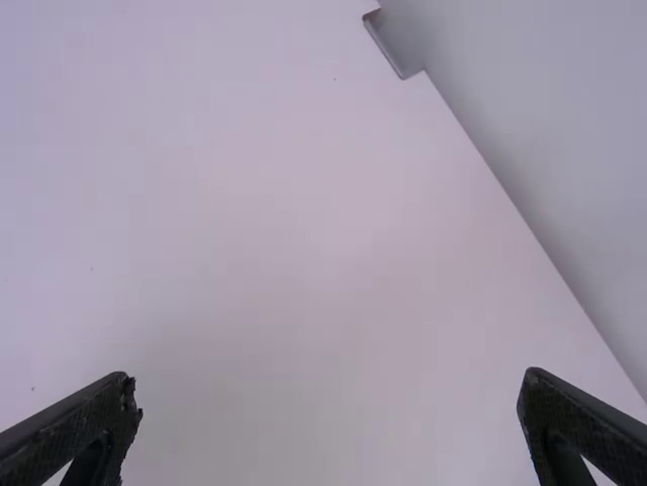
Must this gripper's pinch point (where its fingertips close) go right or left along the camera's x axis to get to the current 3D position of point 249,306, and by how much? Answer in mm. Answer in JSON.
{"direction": "left", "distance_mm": 47}

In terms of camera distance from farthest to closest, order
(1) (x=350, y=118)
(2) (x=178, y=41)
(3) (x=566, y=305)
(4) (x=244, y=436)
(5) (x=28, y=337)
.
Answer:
(3) (x=566, y=305), (1) (x=350, y=118), (2) (x=178, y=41), (4) (x=244, y=436), (5) (x=28, y=337)

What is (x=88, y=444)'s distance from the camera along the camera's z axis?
7.8cm

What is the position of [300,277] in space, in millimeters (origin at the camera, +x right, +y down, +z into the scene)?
(-16, 20, 262)

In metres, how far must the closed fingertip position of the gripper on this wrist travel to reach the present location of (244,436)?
0.158

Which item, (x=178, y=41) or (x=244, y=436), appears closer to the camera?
(x=244, y=436)

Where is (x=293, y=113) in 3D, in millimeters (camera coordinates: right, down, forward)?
(-23, -97, 288)

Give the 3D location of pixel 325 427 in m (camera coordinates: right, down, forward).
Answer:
(0.000, 0.112, 0.247)

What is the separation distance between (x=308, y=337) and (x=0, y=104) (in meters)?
0.218

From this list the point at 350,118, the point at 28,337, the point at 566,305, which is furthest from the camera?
the point at 566,305

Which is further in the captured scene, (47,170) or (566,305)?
(566,305)

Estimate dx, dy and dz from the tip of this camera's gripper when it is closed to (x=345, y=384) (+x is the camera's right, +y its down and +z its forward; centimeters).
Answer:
(1.3, 5.4, 16.4)

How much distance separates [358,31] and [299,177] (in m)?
0.151

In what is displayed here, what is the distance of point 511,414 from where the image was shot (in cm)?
31.0

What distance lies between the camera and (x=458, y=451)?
283 mm

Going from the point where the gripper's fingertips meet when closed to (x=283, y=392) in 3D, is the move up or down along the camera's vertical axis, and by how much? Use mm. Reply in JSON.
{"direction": "down", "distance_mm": 53}

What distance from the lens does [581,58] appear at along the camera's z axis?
0.290 meters

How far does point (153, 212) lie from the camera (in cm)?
23.3

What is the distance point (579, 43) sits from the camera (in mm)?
285

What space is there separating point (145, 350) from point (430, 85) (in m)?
0.313

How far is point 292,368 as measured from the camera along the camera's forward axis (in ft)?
0.810

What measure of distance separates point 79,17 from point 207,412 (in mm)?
248

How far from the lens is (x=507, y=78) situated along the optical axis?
0.334 metres

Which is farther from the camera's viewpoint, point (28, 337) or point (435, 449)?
point (435, 449)

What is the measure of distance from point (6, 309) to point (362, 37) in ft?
1.031

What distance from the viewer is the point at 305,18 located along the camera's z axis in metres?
0.313

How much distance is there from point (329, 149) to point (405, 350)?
15.7cm
